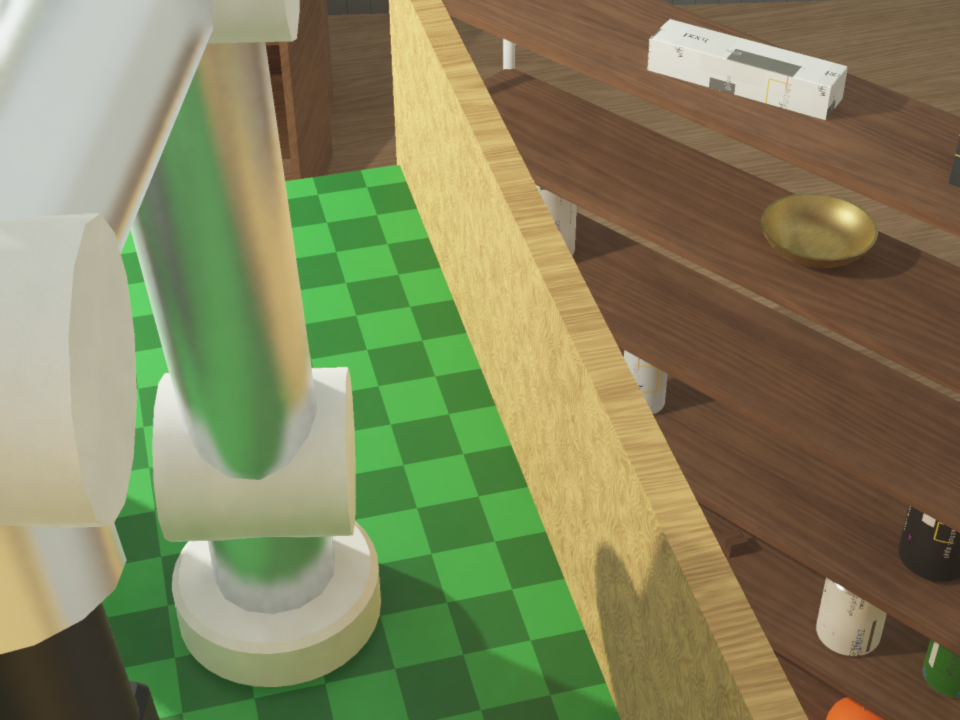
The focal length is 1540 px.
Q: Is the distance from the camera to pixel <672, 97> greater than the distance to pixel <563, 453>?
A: yes
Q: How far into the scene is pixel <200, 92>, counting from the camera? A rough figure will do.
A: around 53 cm
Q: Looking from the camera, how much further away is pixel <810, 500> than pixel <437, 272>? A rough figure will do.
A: around 68 cm
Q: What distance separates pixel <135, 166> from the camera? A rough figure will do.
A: around 45 cm
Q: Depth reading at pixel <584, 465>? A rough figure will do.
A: around 77 cm
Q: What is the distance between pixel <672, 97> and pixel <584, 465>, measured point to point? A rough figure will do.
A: around 80 cm
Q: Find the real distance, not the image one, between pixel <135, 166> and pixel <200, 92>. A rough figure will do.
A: around 9 cm
